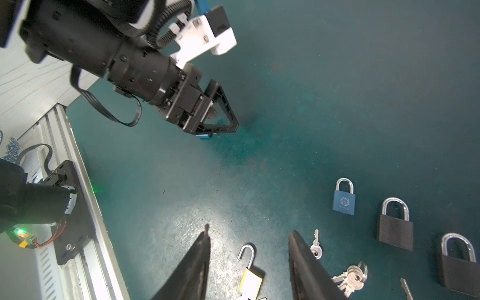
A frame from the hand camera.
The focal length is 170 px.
Which direction would be a mistaken instruction for sliding from the brass padlock near (250, 282) over to the silver shackle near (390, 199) in this image, right or left? -> left
Relative to the silver shackle, is a rightward gripper move in the camera view a move toward or away from it? -> toward
If you listed the objects in the order a Hebrew reader scans a line, which comes first, the brass padlock near (250, 282) or the blue padlock near (344, 199)? -> the blue padlock
